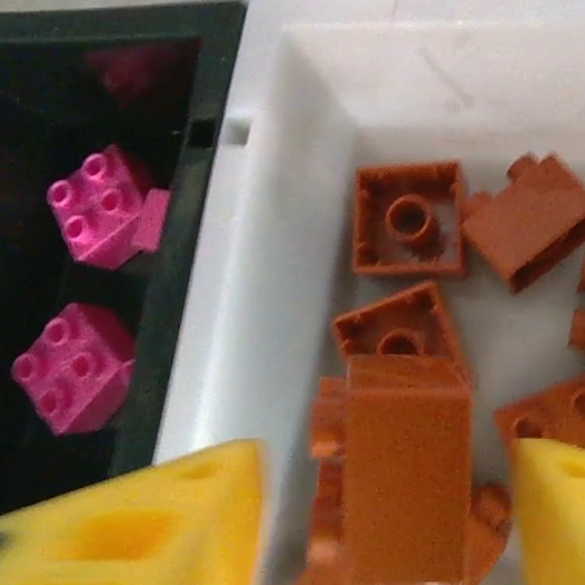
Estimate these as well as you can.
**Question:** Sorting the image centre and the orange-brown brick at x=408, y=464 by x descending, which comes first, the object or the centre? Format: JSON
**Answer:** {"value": "the object"}

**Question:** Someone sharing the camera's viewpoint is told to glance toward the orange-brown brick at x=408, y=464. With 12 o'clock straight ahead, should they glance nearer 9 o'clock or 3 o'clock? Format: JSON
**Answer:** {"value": "3 o'clock"}

